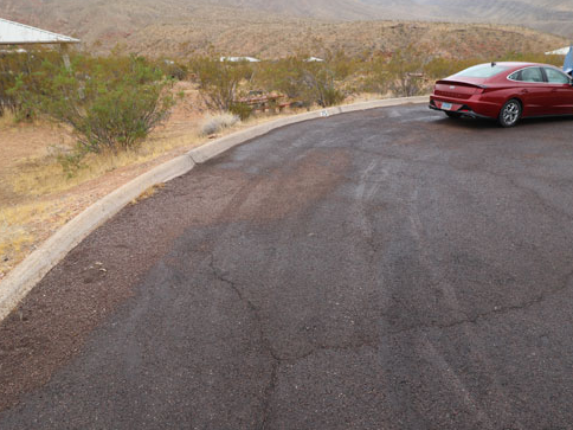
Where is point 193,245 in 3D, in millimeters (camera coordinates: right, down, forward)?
(-1021, 336, 4731)

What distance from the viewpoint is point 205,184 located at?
678 cm

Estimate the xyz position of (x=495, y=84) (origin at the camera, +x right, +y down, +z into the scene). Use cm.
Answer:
(485, -302, 945)

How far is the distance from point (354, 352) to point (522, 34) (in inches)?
2503

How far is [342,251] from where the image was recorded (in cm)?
439

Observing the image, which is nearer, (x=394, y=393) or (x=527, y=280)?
(x=394, y=393)

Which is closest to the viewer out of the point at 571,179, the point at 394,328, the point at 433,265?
the point at 394,328

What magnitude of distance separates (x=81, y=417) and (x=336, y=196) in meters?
4.11

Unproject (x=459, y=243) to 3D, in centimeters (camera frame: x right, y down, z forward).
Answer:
(186, 30, 443)

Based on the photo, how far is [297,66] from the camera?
16560mm

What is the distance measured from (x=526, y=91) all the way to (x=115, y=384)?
417 inches

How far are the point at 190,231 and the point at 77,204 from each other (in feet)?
6.30

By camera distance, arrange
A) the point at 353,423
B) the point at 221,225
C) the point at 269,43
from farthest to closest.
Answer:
the point at 269,43 → the point at 221,225 → the point at 353,423

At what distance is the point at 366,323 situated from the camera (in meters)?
3.27

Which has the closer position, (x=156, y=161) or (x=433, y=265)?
(x=433, y=265)

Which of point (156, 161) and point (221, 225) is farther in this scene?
point (156, 161)

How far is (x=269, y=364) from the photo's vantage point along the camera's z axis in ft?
9.63

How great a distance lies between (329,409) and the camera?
256cm

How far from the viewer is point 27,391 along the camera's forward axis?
2.89 m

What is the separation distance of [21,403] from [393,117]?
11.1 m

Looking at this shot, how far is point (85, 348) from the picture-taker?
325cm

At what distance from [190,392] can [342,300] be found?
4.68ft

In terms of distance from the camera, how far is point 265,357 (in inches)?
118
